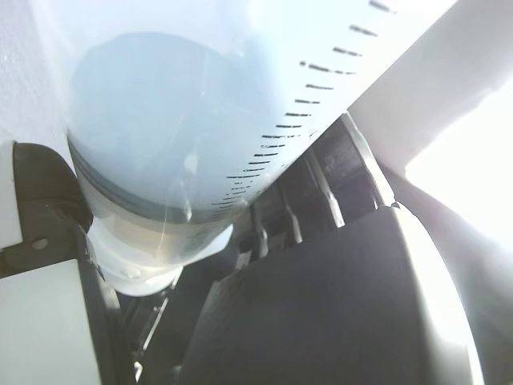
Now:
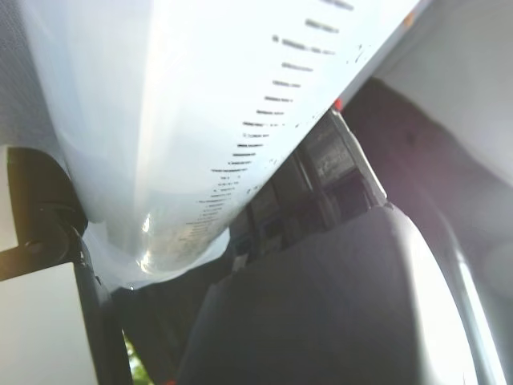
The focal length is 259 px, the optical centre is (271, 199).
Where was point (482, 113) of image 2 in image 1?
[362, 110]
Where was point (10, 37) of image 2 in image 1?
out of view
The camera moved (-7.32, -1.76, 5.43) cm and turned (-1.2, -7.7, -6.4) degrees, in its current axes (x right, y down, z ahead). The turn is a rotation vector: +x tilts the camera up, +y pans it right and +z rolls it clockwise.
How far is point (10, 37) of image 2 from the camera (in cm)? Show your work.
In image 1: out of view, so can't triangulate
Estimated depth ~ 8.7 cm
